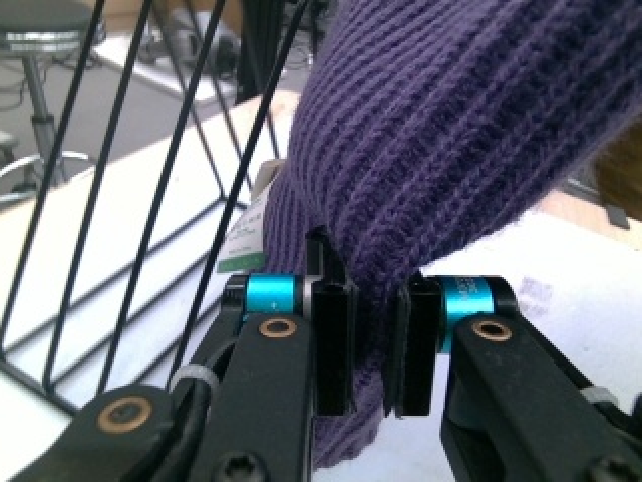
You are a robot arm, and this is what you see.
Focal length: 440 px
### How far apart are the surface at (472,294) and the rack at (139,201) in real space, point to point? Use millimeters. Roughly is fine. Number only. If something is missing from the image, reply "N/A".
303

